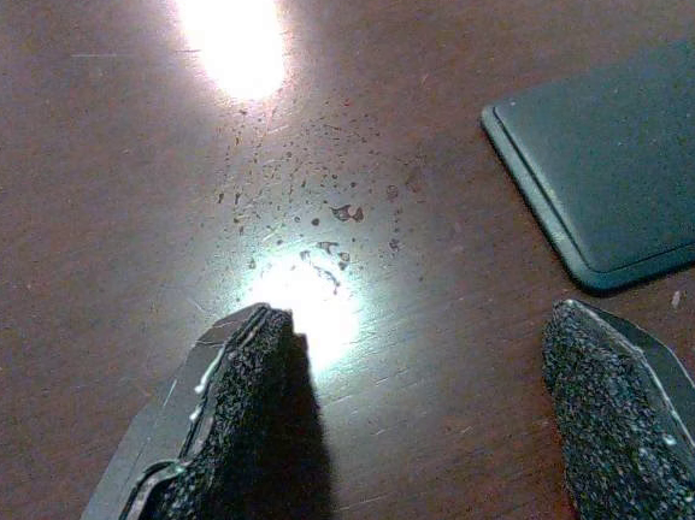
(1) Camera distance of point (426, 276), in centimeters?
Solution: approximately 12.1cm
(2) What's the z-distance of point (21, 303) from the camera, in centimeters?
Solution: approximately 13.2cm
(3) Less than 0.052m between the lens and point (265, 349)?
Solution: no
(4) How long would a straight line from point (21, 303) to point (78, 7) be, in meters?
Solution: approximately 0.132m
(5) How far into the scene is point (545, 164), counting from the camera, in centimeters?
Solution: approximately 12.6cm
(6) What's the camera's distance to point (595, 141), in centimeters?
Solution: approximately 12.7cm
